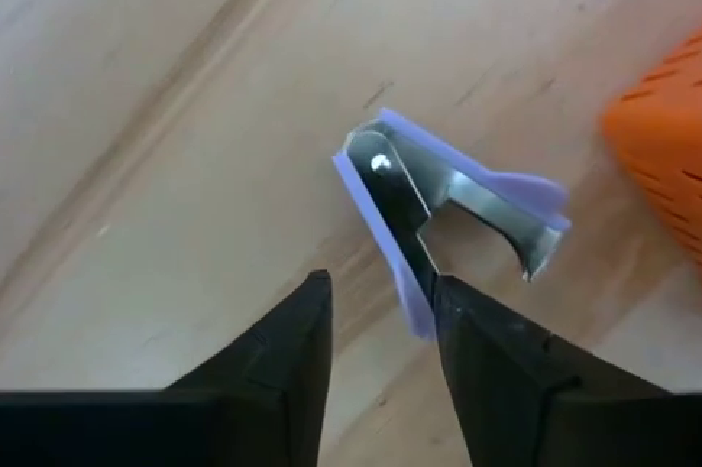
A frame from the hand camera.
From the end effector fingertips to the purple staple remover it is 1.1 in.
